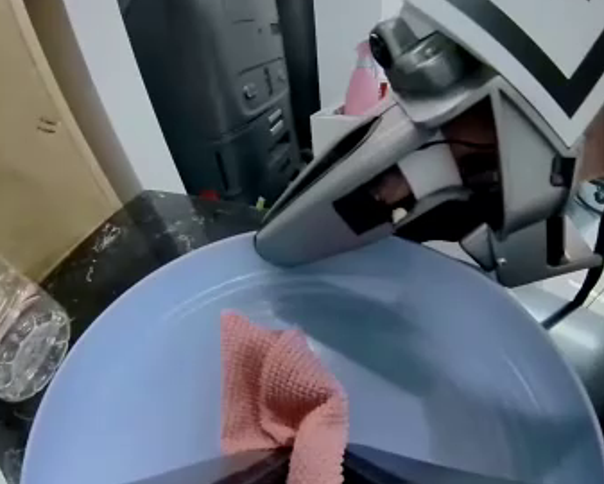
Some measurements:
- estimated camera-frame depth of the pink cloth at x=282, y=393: 0.097 m
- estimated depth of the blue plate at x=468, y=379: 0.110 m
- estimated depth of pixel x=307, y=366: 0.103 m
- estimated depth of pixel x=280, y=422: 0.092 m
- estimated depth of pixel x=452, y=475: 0.052 m
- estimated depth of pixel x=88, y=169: 0.250 m
